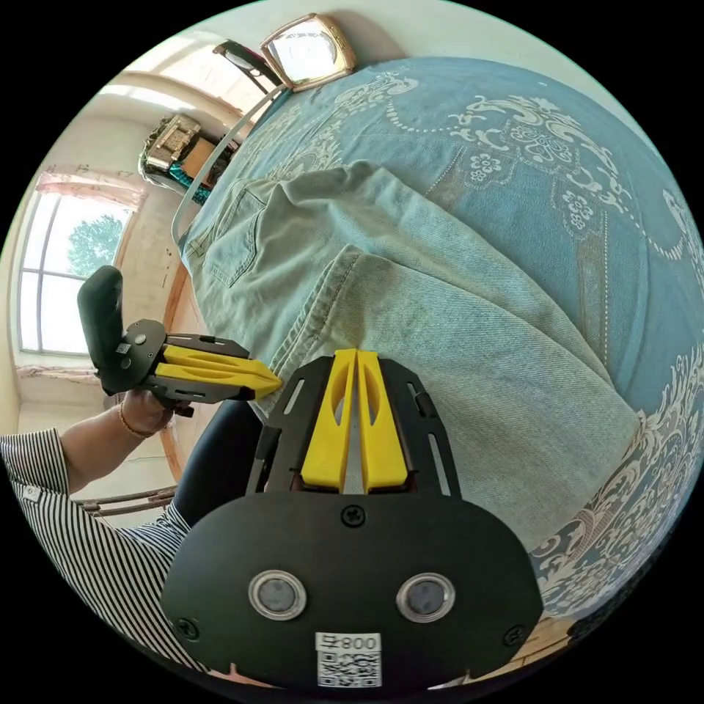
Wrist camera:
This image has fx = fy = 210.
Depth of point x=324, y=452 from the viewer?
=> 66 millimeters
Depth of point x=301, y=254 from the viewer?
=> 234 millimeters
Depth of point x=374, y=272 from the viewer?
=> 174 millimeters
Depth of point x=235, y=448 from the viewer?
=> 266 millimeters
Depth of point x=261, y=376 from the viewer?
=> 178 millimeters
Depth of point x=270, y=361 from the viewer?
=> 237 millimeters
